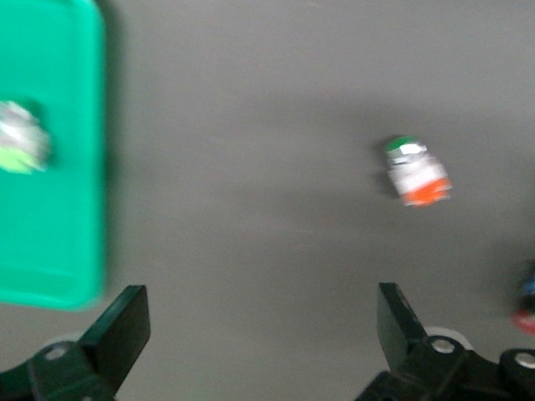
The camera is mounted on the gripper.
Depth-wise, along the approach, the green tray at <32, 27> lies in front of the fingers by 19.1 cm.
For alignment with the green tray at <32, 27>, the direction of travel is left.
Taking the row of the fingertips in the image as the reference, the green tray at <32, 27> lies above it.
